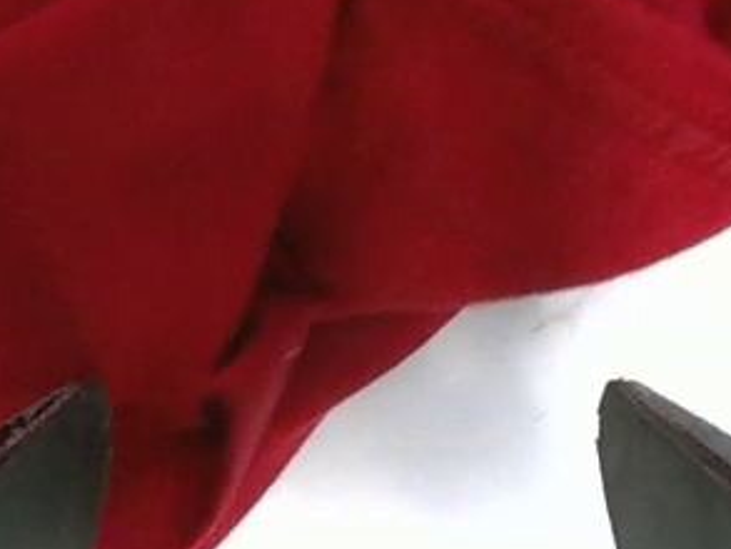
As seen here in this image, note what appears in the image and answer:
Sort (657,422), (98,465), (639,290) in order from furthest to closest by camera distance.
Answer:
(639,290)
(98,465)
(657,422)

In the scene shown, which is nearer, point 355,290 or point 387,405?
point 355,290

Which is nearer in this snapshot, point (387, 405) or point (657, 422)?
point (657, 422)

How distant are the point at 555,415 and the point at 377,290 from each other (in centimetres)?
5.3

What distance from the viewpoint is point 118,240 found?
0.149 metres

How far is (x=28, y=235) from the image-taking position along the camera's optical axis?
0.150 meters

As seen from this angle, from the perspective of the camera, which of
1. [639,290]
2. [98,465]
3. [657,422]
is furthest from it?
[639,290]

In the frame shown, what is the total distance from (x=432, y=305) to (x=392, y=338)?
0.014 metres

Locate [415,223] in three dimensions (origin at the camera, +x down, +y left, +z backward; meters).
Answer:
(-0.008, -0.008, -0.148)

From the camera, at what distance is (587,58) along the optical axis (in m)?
0.134

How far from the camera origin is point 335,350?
163 millimetres

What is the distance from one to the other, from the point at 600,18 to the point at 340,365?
0.070 metres

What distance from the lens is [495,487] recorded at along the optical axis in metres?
0.190

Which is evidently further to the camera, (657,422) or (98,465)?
(98,465)

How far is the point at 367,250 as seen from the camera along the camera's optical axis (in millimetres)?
151

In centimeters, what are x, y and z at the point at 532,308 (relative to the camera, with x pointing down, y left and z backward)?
(0.6, -3.1, -17.8)

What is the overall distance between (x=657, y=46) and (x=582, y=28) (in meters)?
0.011

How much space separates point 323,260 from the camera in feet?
0.503

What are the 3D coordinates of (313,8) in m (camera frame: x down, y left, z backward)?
(-0.038, 0.008, -0.139)

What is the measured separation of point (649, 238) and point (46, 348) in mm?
96

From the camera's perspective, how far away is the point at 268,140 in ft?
0.477

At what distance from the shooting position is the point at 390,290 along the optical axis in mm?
152
